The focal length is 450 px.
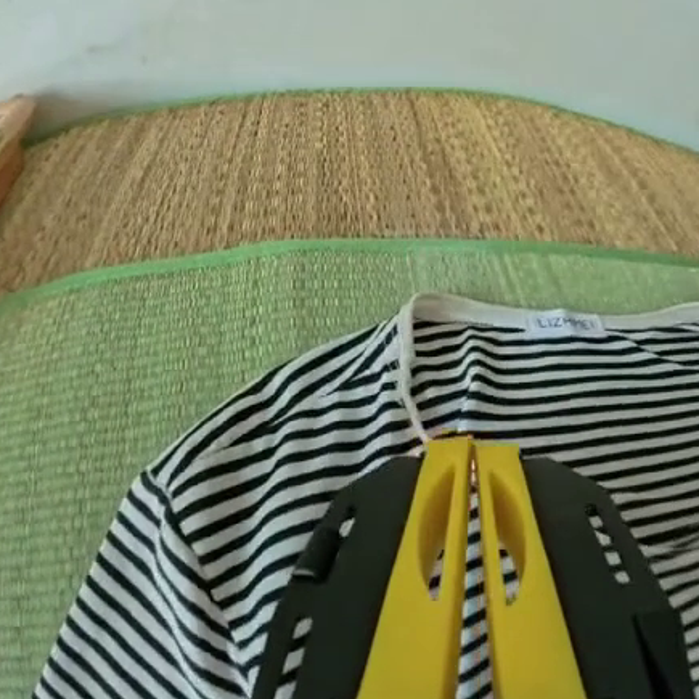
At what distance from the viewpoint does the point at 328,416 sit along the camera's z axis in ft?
0.925

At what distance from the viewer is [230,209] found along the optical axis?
42.6cm

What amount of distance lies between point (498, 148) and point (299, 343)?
0.368 metres

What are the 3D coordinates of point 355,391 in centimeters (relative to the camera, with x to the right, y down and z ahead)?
(0.4, 2.6, 29.4)

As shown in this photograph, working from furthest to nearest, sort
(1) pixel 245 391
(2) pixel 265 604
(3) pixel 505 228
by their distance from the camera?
1. (3) pixel 505 228
2. (1) pixel 245 391
3. (2) pixel 265 604

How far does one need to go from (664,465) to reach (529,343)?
137 mm

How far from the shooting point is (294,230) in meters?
0.404

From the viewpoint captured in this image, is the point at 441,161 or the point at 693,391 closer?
the point at 693,391

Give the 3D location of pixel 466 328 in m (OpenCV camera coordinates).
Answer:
(0.086, -0.017, 0.332)

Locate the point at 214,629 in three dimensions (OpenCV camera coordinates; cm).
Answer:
(-7.7, 13.4, 20.1)

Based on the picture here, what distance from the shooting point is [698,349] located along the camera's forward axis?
332 millimetres

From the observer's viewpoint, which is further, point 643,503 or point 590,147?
point 590,147

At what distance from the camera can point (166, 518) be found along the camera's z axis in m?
0.238

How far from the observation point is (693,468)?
0.260 m

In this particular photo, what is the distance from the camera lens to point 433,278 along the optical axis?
1.209ft

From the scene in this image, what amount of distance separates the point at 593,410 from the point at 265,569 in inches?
9.61

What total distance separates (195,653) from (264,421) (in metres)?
0.139

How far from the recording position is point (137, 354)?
1.064ft

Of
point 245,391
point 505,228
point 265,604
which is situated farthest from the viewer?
point 505,228

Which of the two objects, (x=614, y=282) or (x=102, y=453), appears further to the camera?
(x=614, y=282)

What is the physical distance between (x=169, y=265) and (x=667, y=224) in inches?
21.11

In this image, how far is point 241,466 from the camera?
262 millimetres

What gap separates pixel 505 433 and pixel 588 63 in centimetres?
63.5
